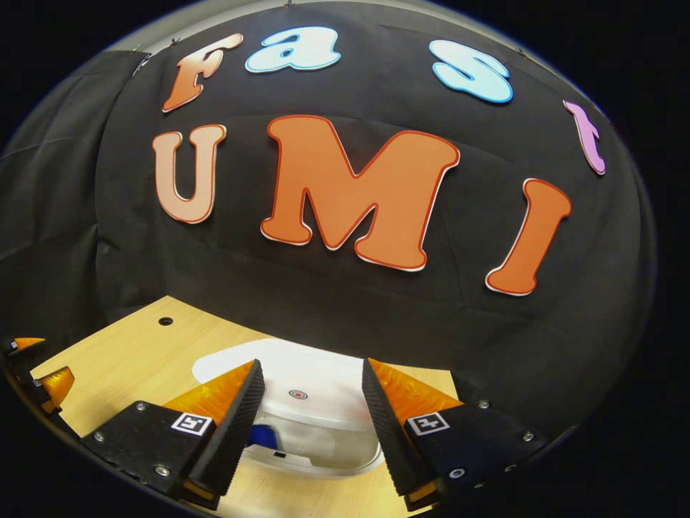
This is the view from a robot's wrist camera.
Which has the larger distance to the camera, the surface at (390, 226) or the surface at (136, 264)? surface at (136, 264)
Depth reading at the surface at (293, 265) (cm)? 49.9
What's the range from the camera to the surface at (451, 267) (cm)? 42.4
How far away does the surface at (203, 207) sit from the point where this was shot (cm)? 48.3
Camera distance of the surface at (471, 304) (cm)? 45.1
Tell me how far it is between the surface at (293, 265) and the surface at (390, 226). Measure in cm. 23.2
